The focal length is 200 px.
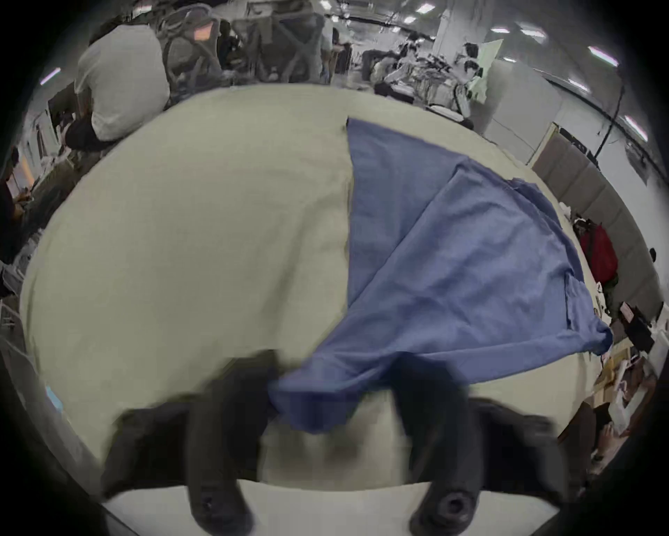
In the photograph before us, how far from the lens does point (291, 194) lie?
0.19 metres

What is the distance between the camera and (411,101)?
246.1 cm

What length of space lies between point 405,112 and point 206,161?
0.63 m

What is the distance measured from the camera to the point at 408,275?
0.552 feet

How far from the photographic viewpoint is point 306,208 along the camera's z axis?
18.3 cm

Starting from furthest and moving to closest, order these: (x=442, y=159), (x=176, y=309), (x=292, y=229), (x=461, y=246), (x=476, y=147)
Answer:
(x=476, y=147) > (x=442, y=159) > (x=461, y=246) > (x=292, y=229) > (x=176, y=309)

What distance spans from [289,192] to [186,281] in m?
0.13

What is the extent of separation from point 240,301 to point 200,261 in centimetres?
5.3

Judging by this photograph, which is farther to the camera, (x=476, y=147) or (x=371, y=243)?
(x=476, y=147)

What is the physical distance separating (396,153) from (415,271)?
8.40 inches

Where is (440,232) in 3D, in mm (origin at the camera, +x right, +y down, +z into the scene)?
(116, -40, 197)

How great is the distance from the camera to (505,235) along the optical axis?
0.730ft

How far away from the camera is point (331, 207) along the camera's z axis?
0.619 feet

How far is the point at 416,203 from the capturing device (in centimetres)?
20.9

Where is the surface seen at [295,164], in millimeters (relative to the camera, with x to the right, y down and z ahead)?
(-49, -130, 225)

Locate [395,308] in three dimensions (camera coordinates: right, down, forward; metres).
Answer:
(0.049, 0.032, 0.154)

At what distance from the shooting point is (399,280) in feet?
0.54

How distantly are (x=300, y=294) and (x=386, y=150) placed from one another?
0.27 metres

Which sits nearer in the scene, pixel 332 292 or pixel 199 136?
pixel 332 292

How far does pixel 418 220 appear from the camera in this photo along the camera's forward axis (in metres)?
0.19

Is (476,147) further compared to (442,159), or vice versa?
(476,147)

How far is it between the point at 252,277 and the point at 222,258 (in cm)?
3.3

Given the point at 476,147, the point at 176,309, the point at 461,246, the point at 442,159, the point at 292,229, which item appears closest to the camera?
the point at 176,309
